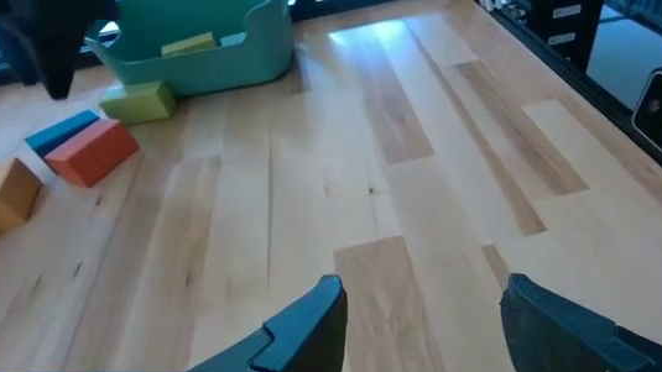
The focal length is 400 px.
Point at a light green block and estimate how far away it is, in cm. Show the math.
Pixel: (141, 103)
Opposite edges: (136, 85), (139, 123)
Apparent span = sqrt((139 - 136)**2 + (123 - 85)**2) = 38 px
Real span ~ 3.8 cm
Depth = focal length * real span / apparent span = 400 * 3.8 / 38 = 40.0 cm
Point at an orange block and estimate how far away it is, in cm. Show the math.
Pixel: (92, 153)
Opposite edges: (62, 176), (125, 128)
Apparent span = sqrt((125 - 62)**2 + (176 - 128)**2) = 79 px
Real span ~ 6.6 cm
Depth = focal length * real span / apparent span = 400 * 6.6 / 79 = 33.4 cm
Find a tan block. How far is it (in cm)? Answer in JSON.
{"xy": [12, 181], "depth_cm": 33.0}
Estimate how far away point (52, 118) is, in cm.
45.8
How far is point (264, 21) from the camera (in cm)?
39.5
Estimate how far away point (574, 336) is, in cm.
7.0
